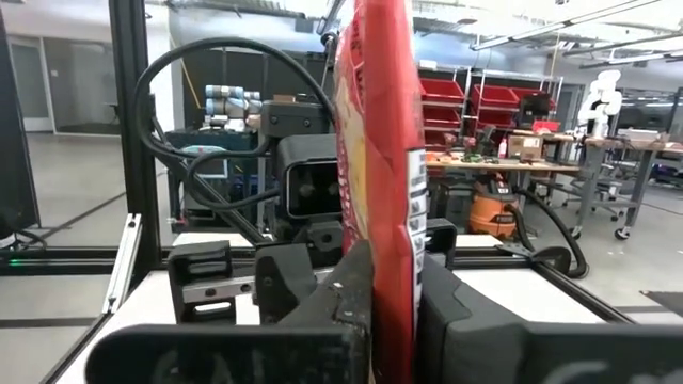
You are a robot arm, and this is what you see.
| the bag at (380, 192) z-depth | 0.07 m |
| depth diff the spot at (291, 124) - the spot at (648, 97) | -3.75 m |
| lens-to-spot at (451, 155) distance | 3.16 m |
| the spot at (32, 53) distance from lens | 3.52 m |
